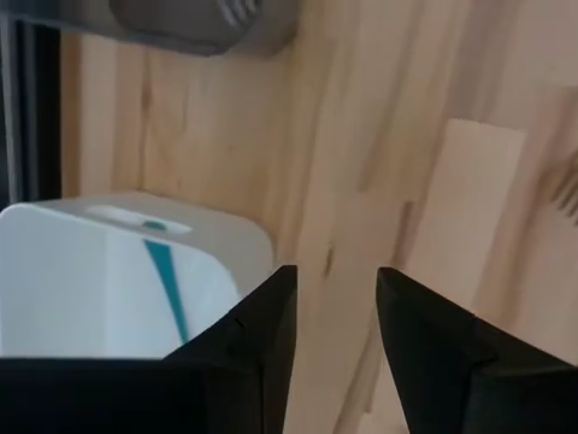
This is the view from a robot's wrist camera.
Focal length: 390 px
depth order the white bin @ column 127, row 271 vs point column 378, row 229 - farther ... the white bin @ column 127, row 271
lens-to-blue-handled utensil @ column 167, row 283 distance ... 28.3 cm
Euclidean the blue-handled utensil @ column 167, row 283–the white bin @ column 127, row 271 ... 3.3 cm
